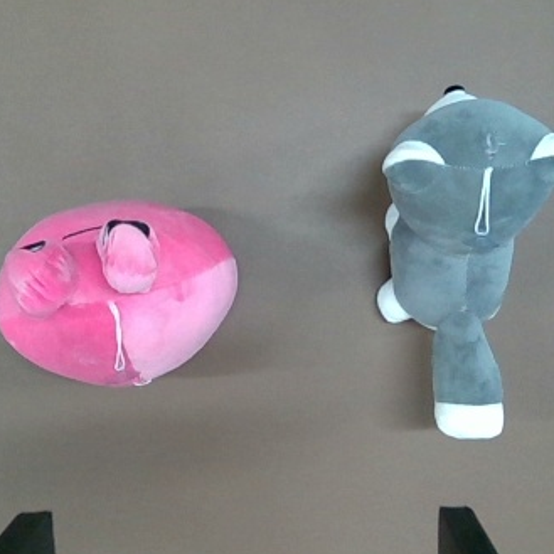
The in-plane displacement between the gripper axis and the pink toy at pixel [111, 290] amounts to 11 cm left and 2 cm up.
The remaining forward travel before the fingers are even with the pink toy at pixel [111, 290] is 29 cm.
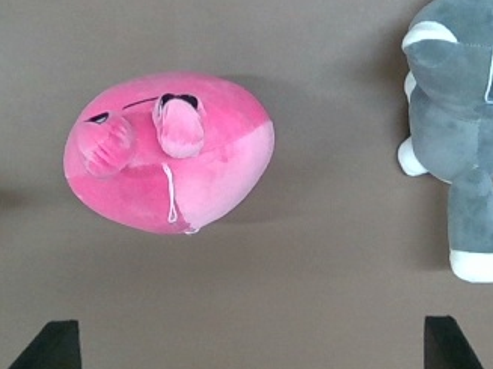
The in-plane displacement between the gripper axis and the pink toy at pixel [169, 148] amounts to 8 cm left and 1 cm up.
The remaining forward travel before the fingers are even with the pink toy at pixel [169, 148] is 27 cm.
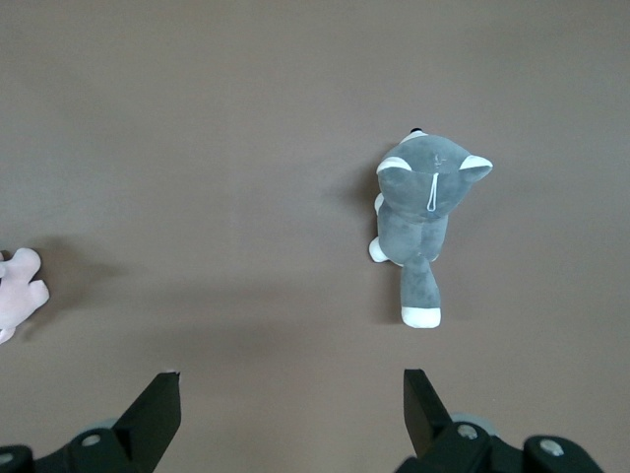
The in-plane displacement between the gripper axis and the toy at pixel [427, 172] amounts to 15 cm right and 10 cm up.
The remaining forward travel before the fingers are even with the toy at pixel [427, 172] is 31 cm.
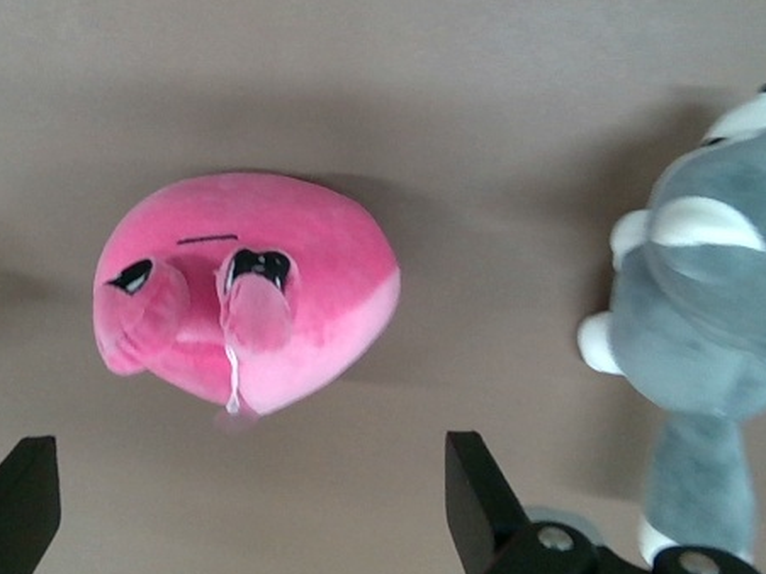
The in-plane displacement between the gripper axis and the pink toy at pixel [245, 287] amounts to 1 cm left and 1 cm up.
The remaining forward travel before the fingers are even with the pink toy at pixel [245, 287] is 13 cm.
